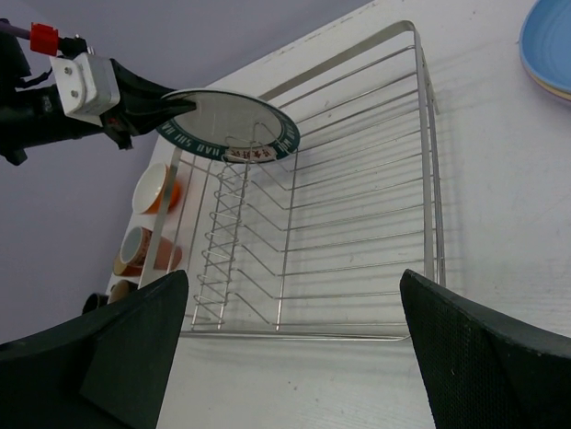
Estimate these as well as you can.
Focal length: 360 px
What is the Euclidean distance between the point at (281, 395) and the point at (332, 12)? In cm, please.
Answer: Approx. 61.9 centimetres
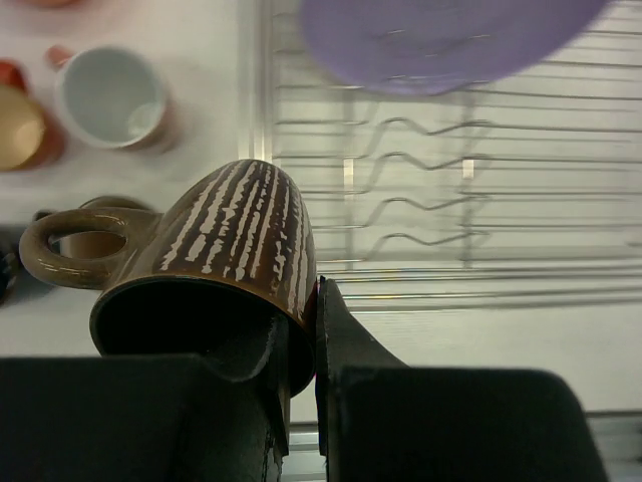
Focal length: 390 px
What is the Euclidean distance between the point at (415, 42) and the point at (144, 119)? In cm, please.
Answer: Approx. 23.9 centimetres
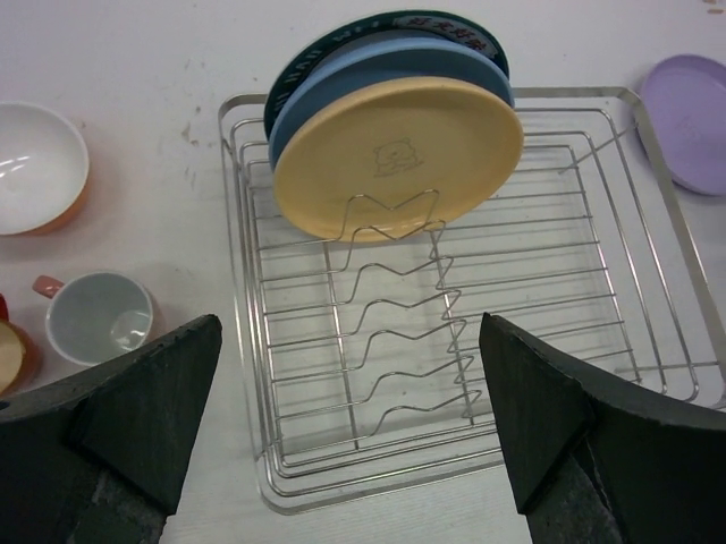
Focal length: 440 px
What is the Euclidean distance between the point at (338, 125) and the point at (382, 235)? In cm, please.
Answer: Approx. 14.2 centimetres
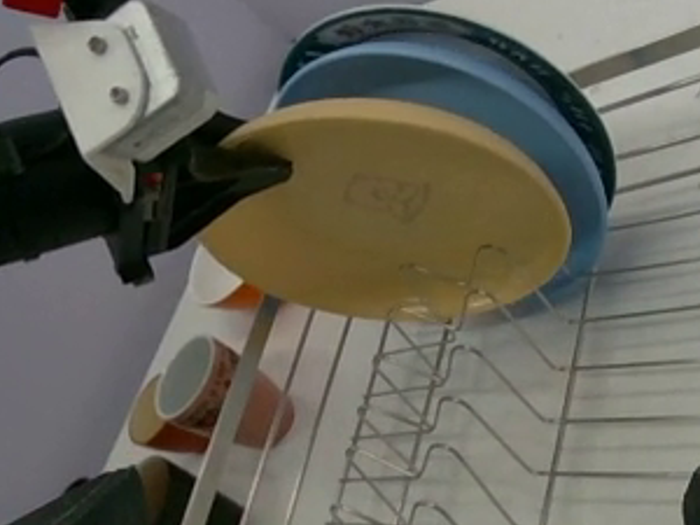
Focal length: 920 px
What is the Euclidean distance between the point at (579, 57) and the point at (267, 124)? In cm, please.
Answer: Approx. 32.2 centimetres
